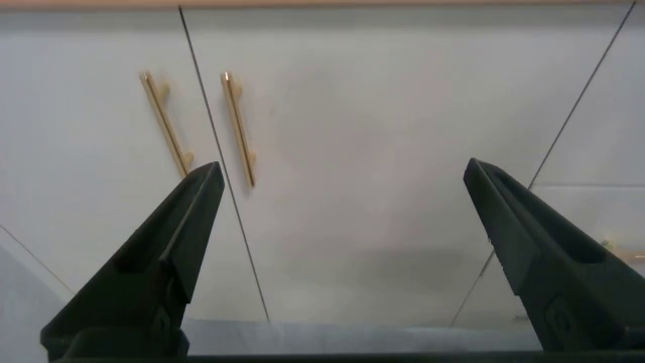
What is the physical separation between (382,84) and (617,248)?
510 mm

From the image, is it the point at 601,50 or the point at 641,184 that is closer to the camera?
the point at 601,50

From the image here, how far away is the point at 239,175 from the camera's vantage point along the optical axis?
41.9 cm

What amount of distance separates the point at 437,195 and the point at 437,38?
21.3 centimetres

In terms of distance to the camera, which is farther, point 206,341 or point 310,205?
point 206,341

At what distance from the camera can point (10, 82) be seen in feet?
1.069

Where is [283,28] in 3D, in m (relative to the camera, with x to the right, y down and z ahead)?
(-0.034, -0.138, 0.288)

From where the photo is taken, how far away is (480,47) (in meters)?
0.296

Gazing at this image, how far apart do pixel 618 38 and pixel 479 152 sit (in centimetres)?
15.5

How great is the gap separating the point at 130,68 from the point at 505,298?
0.740m

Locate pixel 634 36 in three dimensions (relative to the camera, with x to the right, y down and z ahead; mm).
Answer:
(276, -130, 286)

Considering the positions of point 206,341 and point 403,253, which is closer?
point 403,253

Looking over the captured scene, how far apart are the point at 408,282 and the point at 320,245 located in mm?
203

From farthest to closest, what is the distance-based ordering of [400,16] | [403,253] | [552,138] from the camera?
1. [403,253]
2. [552,138]
3. [400,16]

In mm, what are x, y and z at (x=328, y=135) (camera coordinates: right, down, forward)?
(7, -56, 372)

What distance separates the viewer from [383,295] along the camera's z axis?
65.7cm

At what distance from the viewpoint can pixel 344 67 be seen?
31.3 centimetres

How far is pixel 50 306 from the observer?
671 millimetres

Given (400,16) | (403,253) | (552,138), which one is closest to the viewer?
(400,16)

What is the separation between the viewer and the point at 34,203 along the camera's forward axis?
0.461m

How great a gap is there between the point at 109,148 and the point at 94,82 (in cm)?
9.1

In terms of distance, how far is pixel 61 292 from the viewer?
25.80 inches

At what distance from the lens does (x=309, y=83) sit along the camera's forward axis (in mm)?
326
